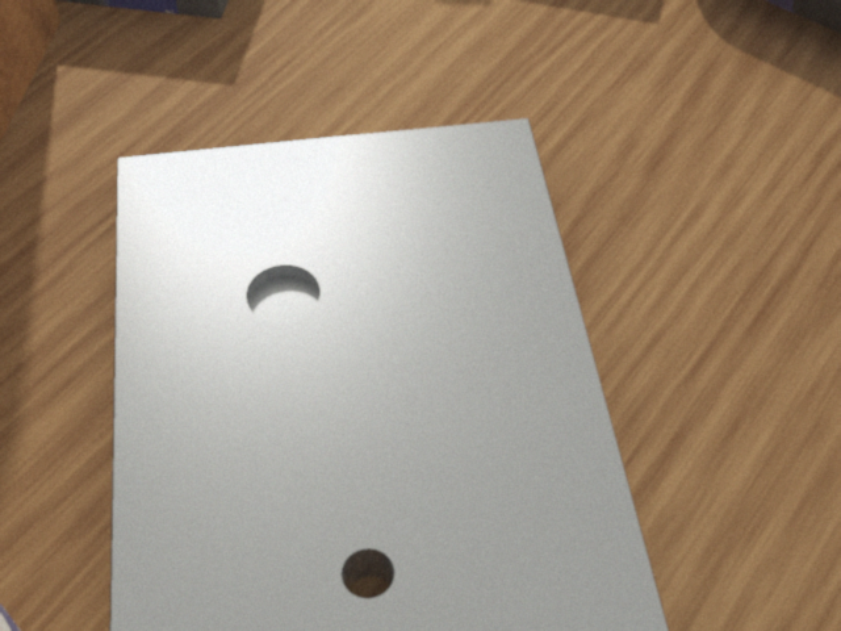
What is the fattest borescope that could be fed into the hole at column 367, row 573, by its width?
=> 1.1 cm
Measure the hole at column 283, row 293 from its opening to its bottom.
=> 0.5 cm
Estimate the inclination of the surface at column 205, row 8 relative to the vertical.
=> 0 degrees
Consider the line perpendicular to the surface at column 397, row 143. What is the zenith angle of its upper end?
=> 0 degrees
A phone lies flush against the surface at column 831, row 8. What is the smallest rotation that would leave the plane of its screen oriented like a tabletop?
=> 77 degrees
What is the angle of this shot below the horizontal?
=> 54 degrees
